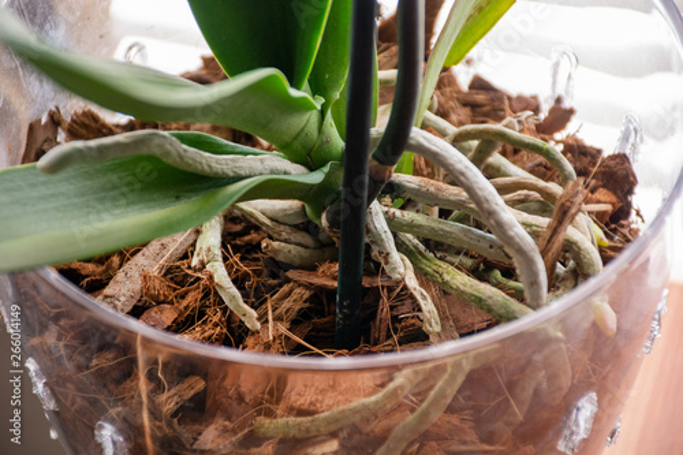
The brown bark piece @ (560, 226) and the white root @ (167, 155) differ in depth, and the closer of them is the white root.
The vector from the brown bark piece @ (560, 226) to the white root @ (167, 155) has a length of 10 cm.
